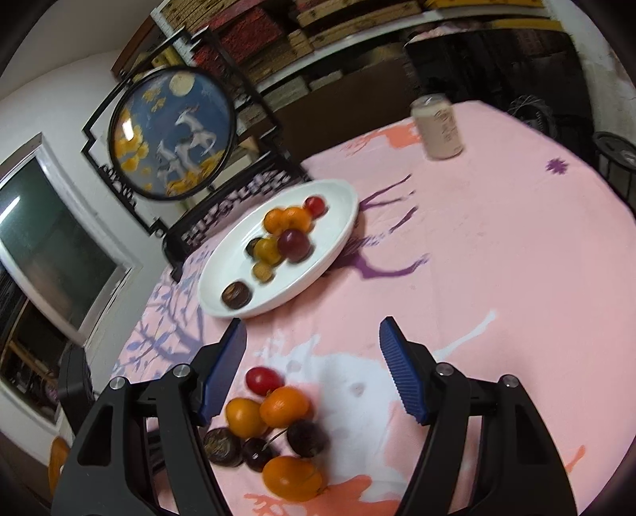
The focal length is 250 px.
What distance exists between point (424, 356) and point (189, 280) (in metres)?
0.48

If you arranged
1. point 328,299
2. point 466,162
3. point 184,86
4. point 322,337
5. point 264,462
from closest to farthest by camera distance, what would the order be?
point 264,462
point 322,337
point 328,299
point 466,162
point 184,86

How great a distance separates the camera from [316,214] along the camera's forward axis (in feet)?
1.12

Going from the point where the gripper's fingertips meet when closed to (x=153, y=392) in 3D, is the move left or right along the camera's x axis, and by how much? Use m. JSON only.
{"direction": "left", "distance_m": 0.059}

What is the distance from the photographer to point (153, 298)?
0.50 m

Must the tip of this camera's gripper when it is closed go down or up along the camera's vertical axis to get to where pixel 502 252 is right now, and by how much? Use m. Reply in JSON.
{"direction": "up", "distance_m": 0.042}

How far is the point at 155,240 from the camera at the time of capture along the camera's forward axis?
125.5cm

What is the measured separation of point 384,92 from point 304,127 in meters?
0.42

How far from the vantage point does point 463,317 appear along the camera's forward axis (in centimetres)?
15.4

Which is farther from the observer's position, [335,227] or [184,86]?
[184,86]

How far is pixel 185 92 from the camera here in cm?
35.8

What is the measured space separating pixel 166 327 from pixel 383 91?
44.48 inches

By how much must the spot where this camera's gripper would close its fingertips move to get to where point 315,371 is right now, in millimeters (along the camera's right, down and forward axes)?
(-1, 57, 60)

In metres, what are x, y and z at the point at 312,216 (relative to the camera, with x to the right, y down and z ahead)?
(-0.004, -0.060, 0.344)

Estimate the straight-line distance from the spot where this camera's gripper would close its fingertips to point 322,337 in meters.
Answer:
0.09

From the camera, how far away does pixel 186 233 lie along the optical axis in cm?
52.9

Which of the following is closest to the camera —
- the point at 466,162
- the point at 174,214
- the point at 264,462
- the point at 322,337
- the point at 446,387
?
the point at 446,387

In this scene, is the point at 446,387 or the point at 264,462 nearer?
the point at 446,387

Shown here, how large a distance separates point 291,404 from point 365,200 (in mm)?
270

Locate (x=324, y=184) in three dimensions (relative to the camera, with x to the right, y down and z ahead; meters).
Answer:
(0.014, -0.115, 0.362)

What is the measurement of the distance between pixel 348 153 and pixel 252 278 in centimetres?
34.3

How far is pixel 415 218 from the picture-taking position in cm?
25.2

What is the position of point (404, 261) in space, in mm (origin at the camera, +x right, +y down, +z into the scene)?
(85, 2, 222)

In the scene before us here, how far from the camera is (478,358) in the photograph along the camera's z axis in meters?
0.13

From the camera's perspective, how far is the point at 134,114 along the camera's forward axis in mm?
341

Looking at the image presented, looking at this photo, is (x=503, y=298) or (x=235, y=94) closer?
(x=503, y=298)

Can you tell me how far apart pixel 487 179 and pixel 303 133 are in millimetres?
1030
